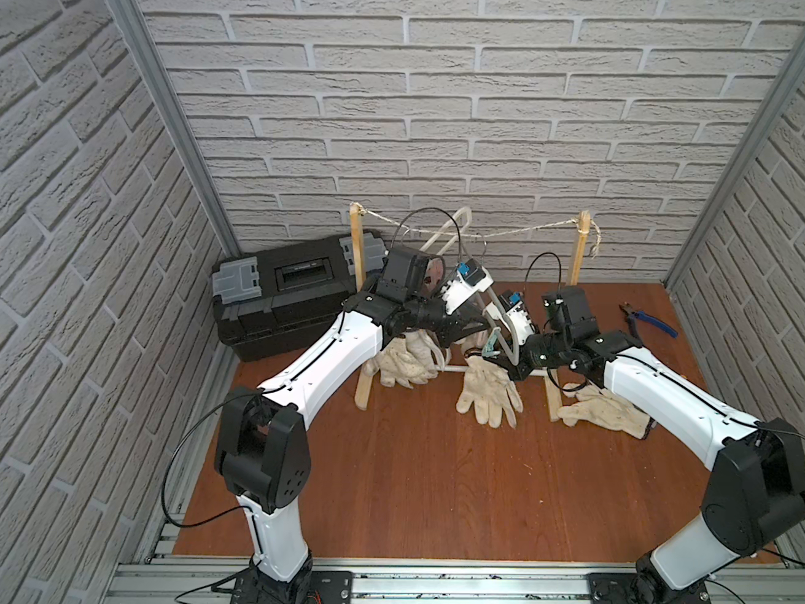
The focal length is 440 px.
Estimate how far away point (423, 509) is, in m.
0.850
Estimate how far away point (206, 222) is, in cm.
106.3
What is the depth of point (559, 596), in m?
0.767
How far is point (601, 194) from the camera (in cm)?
106.7
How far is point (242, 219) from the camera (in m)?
1.115
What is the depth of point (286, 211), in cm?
110.9
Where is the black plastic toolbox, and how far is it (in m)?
(277, 305), 0.950 m
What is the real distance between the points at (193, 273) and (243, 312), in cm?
17.9
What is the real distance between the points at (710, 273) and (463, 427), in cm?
73.0
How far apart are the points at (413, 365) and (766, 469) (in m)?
0.591
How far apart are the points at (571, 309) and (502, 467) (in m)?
0.396
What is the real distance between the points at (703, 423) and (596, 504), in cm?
44.6
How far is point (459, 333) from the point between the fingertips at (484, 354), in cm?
10.7
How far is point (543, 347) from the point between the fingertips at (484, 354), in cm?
14.3
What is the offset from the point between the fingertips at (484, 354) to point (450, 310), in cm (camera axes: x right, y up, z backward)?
-6.7, 8.0, 11.0
